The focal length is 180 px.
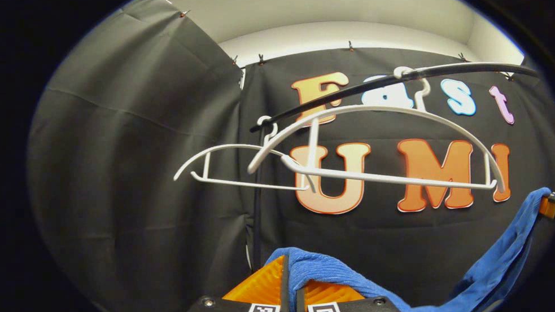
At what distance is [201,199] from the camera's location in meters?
0.627

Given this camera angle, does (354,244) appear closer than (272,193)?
Yes

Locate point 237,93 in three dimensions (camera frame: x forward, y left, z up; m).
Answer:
(0.982, 0.235, 0.417)

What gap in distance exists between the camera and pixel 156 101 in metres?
0.484

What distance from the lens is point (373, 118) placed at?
0.649 metres

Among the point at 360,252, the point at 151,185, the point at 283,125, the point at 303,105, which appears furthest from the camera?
the point at 283,125

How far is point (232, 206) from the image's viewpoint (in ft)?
2.583

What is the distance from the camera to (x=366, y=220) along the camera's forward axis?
59.9cm

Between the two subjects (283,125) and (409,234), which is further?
(283,125)

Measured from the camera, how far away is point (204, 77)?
0.717 meters

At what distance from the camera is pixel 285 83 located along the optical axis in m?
0.874

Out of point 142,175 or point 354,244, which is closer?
point 142,175

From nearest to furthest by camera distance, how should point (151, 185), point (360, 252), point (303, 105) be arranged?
point (303, 105) → point (151, 185) → point (360, 252)

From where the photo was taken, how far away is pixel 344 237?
2.039ft

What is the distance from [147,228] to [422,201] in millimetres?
953

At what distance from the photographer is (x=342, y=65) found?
77.1cm

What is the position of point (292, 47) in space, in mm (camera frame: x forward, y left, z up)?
(1484, -118, 1227)

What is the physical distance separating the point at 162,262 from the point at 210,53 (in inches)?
40.81

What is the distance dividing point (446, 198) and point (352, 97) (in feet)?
2.078

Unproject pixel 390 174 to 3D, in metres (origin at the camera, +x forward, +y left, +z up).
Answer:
(0.574, -0.422, -0.072)

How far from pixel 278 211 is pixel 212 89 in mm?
720

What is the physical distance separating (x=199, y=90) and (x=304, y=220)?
78.7cm

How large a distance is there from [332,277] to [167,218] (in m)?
0.566
